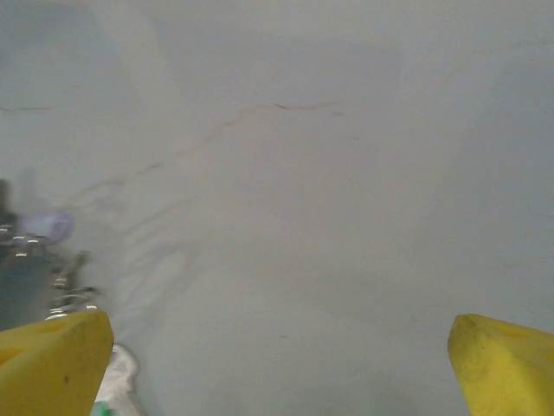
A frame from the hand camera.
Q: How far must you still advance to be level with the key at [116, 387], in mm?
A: Roughly 34 mm.
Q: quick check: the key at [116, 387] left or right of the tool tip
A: The key at [116, 387]? left.
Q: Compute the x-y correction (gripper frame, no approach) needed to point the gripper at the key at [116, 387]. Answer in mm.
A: It's 76 mm left and 74 mm down in the gripper's frame.
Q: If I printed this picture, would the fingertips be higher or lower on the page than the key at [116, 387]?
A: The fingertips are higher in the picture.
